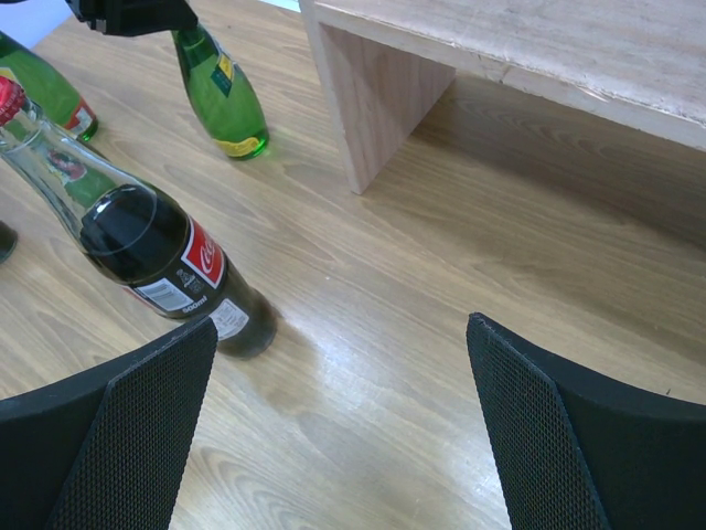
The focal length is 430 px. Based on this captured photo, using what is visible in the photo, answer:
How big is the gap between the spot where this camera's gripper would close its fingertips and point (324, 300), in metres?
0.270

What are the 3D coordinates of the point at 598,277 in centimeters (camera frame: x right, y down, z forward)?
(21.7, 0.9, 38.5)

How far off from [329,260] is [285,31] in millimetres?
381

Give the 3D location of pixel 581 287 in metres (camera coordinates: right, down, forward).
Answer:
(0.201, 0.018, 0.384)

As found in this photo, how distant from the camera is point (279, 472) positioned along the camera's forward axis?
1.166ft

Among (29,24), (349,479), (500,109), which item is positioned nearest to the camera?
(349,479)

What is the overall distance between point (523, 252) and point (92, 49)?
0.711 m

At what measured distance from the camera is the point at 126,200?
23.0cm

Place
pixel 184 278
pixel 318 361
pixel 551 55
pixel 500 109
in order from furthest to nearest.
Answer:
1. pixel 500 109
2. pixel 318 361
3. pixel 184 278
4. pixel 551 55

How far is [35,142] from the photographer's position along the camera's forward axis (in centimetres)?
18.3

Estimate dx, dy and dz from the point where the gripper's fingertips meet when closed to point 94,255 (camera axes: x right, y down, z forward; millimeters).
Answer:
(-138, -26, 88)

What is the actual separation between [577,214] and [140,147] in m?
0.521

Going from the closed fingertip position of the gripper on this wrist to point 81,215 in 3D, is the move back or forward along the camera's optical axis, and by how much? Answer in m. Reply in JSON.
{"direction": "forward", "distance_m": 0.068}

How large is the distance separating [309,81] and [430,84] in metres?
0.170

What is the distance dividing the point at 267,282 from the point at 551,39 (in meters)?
0.315

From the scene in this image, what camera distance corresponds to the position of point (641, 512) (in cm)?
6.2

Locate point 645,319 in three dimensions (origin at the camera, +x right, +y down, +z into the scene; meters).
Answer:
(0.245, 0.044, 0.362)

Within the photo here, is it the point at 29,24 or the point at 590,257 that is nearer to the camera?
the point at 590,257

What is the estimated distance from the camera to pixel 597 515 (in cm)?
7.1

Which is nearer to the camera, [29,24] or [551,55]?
[551,55]

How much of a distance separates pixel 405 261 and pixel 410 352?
91mm

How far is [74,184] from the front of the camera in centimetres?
20.6

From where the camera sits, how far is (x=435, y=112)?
1.646 ft

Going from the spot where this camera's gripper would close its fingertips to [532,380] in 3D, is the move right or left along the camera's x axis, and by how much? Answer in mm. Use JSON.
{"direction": "right", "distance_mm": 44}

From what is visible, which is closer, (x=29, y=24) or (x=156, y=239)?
(x=156, y=239)

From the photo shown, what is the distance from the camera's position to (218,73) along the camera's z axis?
0.419m

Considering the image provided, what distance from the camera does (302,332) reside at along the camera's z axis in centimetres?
40.7
